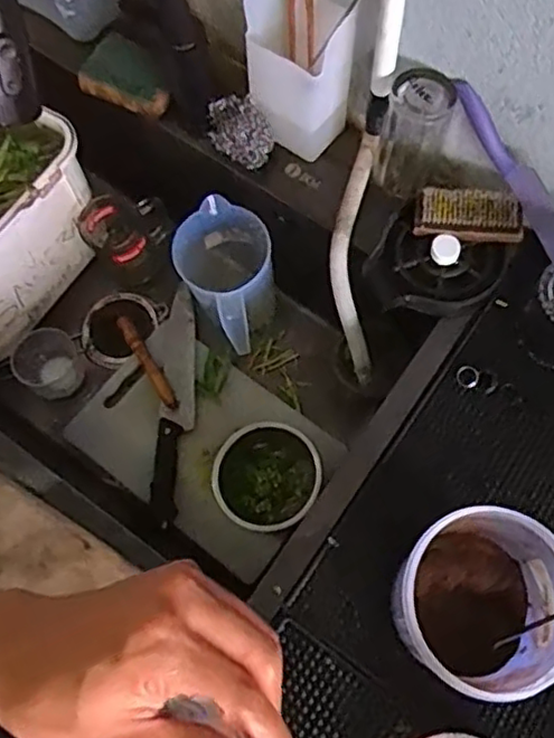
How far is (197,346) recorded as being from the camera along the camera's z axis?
2.952ft

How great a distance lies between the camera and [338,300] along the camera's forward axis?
71.5 cm

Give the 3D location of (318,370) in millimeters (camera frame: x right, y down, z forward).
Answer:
(56, 0, 881)

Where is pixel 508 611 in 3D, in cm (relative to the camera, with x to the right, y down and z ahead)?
(18.9, 19.3, 55.6)

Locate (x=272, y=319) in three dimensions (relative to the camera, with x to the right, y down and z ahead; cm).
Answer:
(-0.2, -6.8, 91.5)

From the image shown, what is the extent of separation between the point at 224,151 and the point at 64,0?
0.803 feet

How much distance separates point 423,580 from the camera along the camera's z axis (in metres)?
0.568

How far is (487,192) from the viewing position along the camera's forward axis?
25.47 inches

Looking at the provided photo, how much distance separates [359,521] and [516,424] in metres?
0.171

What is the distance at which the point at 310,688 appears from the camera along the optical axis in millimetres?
583

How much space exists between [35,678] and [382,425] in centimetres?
40.0

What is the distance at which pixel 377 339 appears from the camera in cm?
84.7

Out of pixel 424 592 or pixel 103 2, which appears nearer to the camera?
pixel 424 592

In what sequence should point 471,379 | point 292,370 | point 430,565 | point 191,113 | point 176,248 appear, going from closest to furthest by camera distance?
point 430,565, point 471,379, point 191,113, point 176,248, point 292,370

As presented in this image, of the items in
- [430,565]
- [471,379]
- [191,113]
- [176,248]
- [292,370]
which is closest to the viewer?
[430,565]

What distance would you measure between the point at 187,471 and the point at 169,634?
53.1 centimetres

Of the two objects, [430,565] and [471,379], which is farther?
[471,379]

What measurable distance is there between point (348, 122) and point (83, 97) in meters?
0.301

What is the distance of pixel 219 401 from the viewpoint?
2.760ft

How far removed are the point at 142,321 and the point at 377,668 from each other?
1.701 feet

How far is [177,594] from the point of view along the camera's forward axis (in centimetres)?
30.6

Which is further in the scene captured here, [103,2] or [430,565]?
[103,2]

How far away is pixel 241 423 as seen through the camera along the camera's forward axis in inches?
32.77
